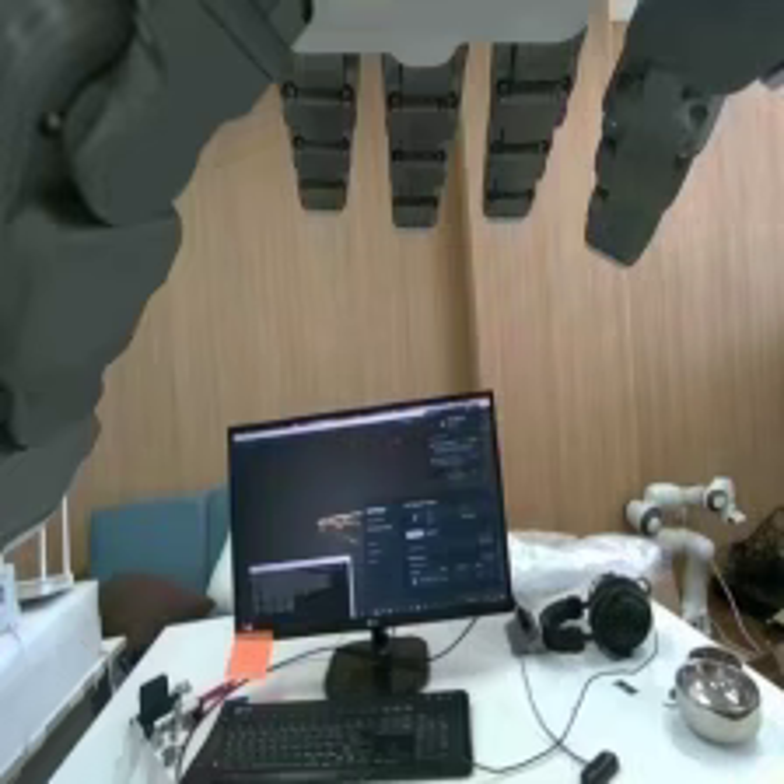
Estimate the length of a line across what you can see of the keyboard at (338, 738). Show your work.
True size ~ 43.5 cm
Edge pixels: (207, 743), (469, 735)
Size in the image = sqrt((469 - 207)**2 + (743 - 735)**2) = 262 px
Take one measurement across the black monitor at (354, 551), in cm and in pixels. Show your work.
True size ~ 53.7 cm
Edge pixels: (234, 564), (506, 535)
Size in the image = sqrt((506 - 234)**2 + (564 - 535)**2) = 274 px
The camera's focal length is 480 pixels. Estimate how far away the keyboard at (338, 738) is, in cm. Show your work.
Depth = focal length * true size / size in the image = 480 * 43.5 / 262 = 79.7 cm
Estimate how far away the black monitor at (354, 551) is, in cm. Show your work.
Depth = focal length * true size / size in the image = 480 * 53.7 / 274 = 94.1 cm
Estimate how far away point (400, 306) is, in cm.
271.0
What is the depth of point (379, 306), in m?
2.70
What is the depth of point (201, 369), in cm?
259.5
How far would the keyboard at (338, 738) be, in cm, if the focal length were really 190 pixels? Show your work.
Depth = focal length * true size / size in the image = 190 * 43.5 / 262 = 31.5 cm
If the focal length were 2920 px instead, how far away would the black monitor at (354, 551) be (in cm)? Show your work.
Depth = focal length * true size / size in the image = 2920 * 53.7 / 274 = 572.3 cm
